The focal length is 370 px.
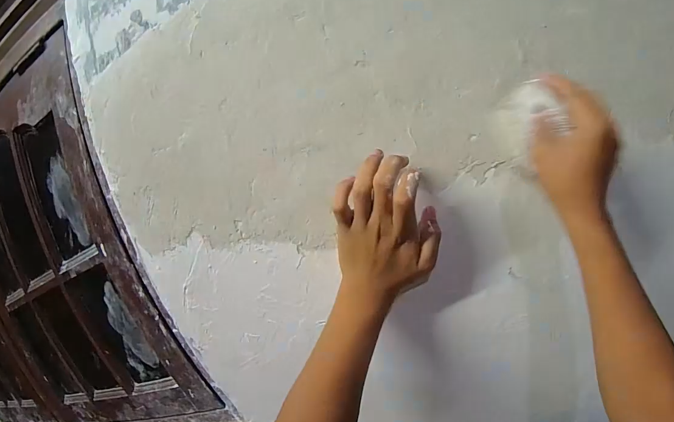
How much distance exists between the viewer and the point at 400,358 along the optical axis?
440 mm

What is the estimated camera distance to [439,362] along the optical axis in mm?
434

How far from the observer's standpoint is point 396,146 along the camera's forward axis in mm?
367

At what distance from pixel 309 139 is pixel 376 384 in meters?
0.318

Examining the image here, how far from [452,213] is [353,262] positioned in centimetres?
11.8

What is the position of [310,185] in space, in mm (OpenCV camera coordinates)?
(-28, -25, 385)

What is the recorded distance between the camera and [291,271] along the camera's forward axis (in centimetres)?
40.5

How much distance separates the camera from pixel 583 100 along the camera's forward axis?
9.88 inches

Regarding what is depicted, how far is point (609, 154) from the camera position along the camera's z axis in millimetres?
253

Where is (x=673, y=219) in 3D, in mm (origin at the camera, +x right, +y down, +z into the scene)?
(456, 22, 360)

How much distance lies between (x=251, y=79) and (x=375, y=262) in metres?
0.219

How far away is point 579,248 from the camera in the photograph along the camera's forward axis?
0.862 ft

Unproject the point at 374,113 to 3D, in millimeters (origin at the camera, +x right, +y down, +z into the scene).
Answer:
(36, -96, 362)

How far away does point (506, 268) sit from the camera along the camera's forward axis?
39.2 cm

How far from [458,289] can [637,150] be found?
28.5 cm

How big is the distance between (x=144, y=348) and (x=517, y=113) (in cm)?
61.1

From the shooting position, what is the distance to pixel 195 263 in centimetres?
41.3

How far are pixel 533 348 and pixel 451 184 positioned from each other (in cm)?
25.5
